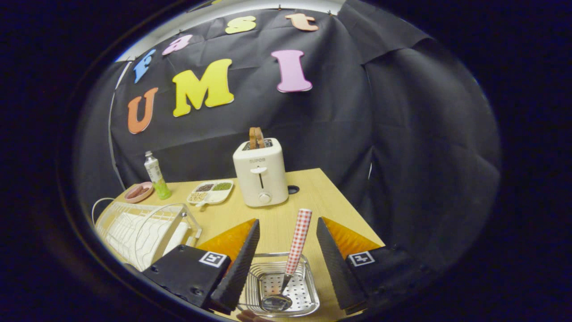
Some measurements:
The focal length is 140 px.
Relative to the camera, the white toaster located at (261, 176) sits at a depth of 0.343 m.
Along the optical axis, the wooden table located at (322, 192) lies beyond pixel (257, 192) by 0.098 m.
From the viewpoint of this photo, pixel (378, 106) is 0.582 m away.
By my estimate, pixel (234, 74) is 0.511 m from the camera.
The Euclidean distance from the white toaster located at (261, 176) to the wooden table located at (322, 192) measures 0.221 m.
